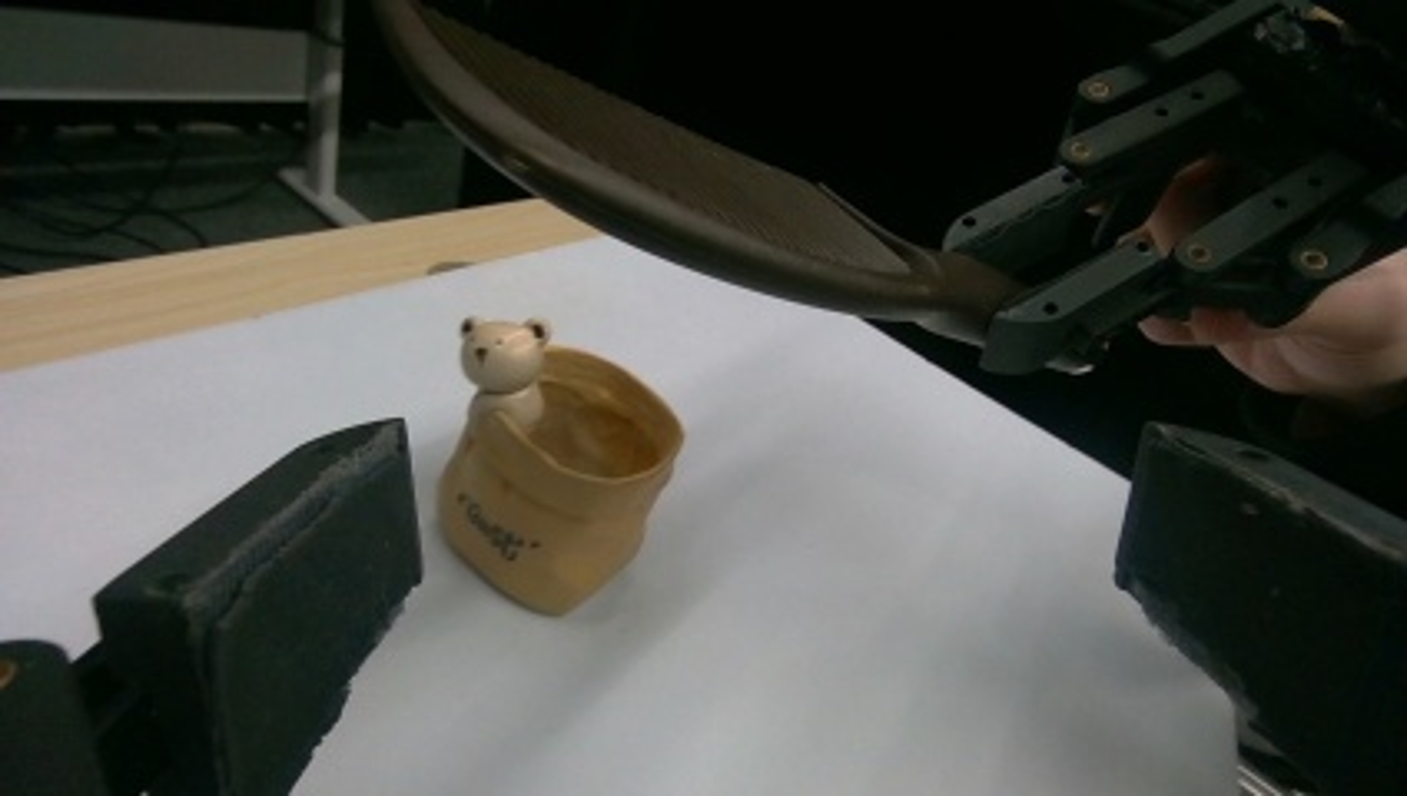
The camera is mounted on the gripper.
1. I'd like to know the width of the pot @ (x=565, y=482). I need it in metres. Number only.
0.073
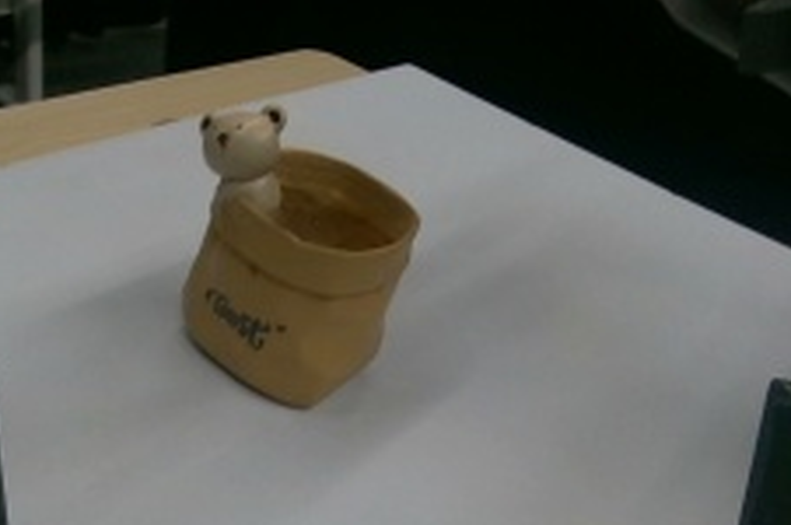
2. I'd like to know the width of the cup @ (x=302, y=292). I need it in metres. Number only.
0.074
